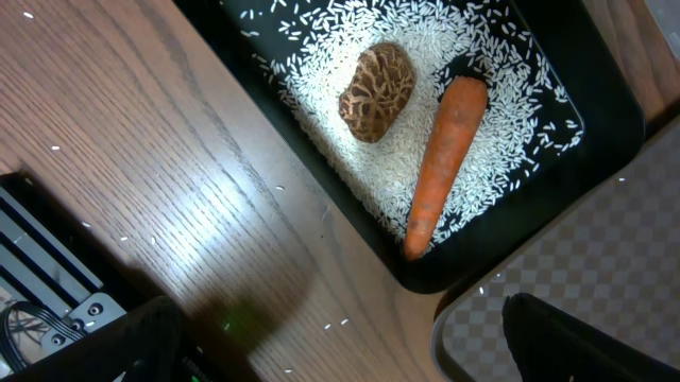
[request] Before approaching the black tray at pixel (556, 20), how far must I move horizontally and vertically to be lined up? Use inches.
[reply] 5.4 in right, 2.9 in up
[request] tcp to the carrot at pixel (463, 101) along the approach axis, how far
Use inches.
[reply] 6.0 in
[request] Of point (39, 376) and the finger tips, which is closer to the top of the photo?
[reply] the finger tips
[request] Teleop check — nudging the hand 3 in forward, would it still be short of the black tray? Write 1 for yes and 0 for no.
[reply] 1
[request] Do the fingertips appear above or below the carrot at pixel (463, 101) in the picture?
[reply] below
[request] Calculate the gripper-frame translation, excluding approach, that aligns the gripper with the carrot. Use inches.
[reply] 3.1 in right, 1.1 in up
